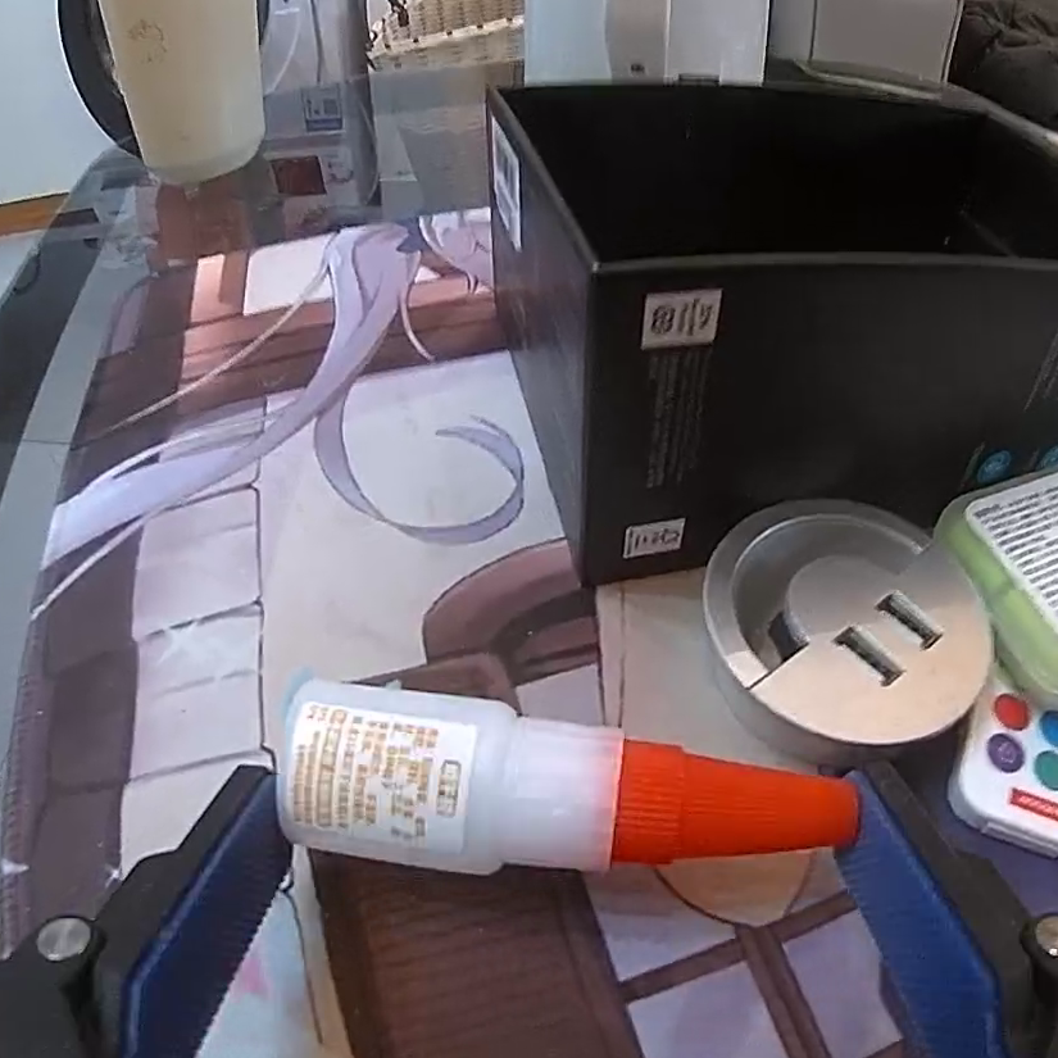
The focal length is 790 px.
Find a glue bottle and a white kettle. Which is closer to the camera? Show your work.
Glue bottle: at (381, 775), depth ≈ 10.3 cm
White kettle: at (609, 17), depth ≈ 29.5 cm
Comparison: 10.3 < 29.5
Answer: glue bottle
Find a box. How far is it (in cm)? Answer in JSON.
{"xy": [759, 295], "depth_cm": 12.1}
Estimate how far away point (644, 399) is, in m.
0.13
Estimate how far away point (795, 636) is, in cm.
13.8
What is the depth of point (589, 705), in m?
0.15
